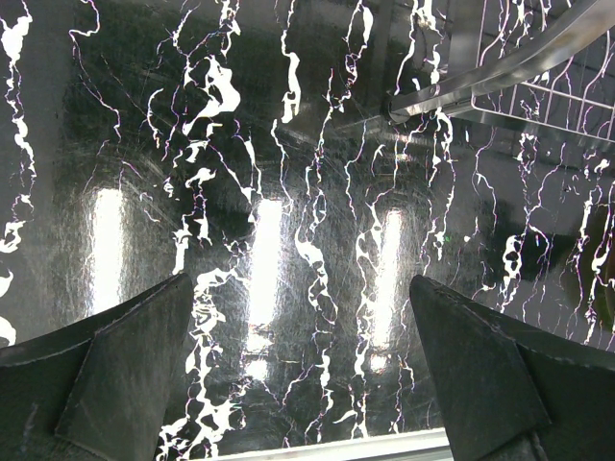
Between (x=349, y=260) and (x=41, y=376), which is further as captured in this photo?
(x=349, y=260)

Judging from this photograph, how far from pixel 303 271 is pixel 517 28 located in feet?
0.979

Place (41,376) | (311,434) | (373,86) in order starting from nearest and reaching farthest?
(41,376) → (373,86) → (311,434)

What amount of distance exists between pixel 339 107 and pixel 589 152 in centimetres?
28.8

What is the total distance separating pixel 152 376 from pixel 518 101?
0.386 metres

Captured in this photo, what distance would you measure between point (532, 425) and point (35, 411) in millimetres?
88

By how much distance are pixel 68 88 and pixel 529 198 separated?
40.6cm

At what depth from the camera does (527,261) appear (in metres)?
0.385

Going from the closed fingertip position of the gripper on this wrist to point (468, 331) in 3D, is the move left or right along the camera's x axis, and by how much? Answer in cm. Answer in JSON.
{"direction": "right", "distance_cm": 4.4}

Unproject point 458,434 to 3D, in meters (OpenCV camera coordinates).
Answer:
(0.042, 0.056, 0.103)

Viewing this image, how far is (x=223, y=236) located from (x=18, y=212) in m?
0.132

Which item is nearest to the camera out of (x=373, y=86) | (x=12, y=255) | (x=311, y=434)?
(x=12, y=255)

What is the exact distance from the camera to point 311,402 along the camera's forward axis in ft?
1.075

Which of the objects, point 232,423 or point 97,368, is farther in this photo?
point 232,423

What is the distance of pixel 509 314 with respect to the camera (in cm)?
38.7

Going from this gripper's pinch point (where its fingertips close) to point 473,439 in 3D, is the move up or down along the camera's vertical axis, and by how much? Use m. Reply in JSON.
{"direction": "down", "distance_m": 0.033}

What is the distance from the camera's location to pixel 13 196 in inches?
9.37

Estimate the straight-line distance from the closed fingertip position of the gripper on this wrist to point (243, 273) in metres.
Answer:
0.152

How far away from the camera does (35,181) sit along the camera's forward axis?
0.789ft

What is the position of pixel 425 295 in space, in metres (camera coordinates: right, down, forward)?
(0.041, 0.021, 0.131)

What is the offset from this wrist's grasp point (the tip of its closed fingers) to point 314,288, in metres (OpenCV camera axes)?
(0.007, 0.026, 0.164)

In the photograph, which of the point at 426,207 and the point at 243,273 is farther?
the point at 426,207

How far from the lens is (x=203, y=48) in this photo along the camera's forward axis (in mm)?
262

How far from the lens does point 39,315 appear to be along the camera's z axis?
0.826ft

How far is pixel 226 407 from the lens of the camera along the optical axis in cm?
30.3

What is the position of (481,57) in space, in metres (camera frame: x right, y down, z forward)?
(0.156, -0.160, 0.335)

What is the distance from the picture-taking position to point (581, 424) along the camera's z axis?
0.060 meters
